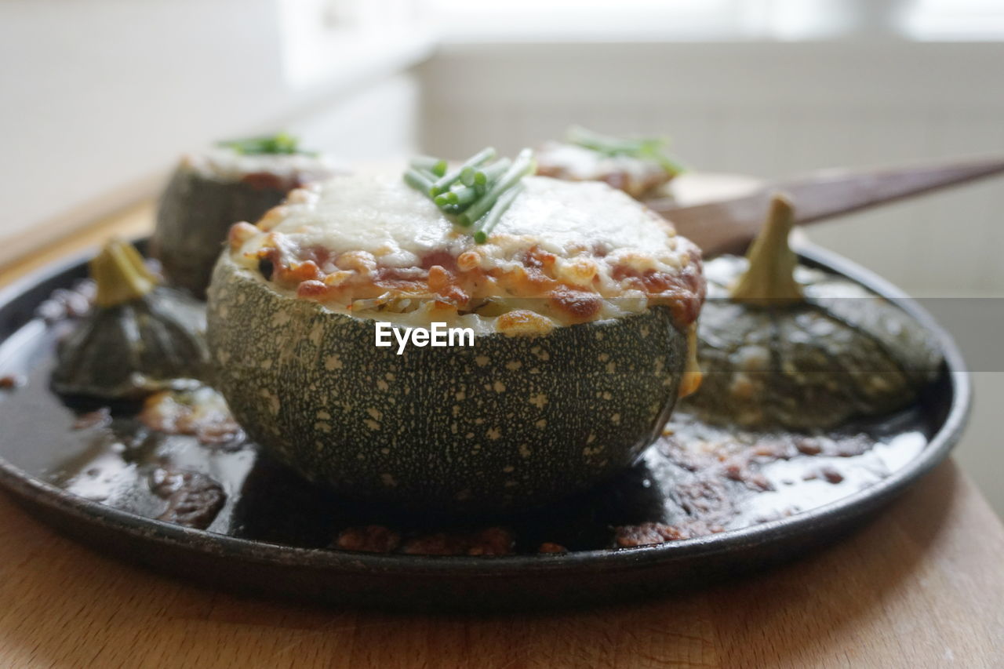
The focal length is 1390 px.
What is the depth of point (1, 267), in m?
0.491
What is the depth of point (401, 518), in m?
0.328
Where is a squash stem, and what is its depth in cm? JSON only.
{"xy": [771, 262], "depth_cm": 40.0}
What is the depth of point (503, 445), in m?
0.314
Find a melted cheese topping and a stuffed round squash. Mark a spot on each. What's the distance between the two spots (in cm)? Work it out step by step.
Melted cheese topping: at (464, 274), depth ~ 31.3 cm
Stuffed round squash: at (486, 396), depth ~ 31.0 cm
Offset in the image plane ~ 2.8 cm
Depth offset = 31.3 - 31.0 = 0.3 cm
Distance = sqrt(offset in the image plane**2 + depth offset**2) = sqrt(2.8**2 + 0.3**2) = 2.8 cm
